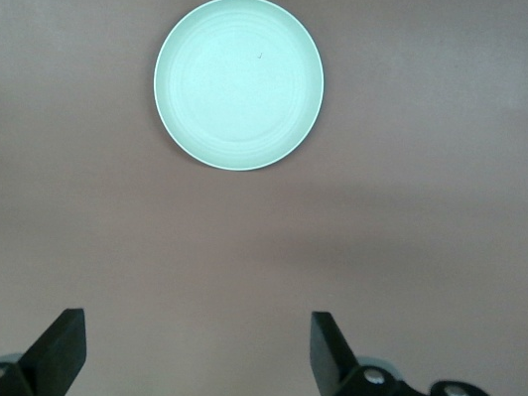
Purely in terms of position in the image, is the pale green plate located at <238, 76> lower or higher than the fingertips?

higher

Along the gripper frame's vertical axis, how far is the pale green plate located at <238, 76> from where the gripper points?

up: 15.8 cm

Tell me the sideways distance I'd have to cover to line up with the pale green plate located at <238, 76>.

right: 3.1 cm

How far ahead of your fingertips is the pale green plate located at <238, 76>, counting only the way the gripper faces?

38.2 cm

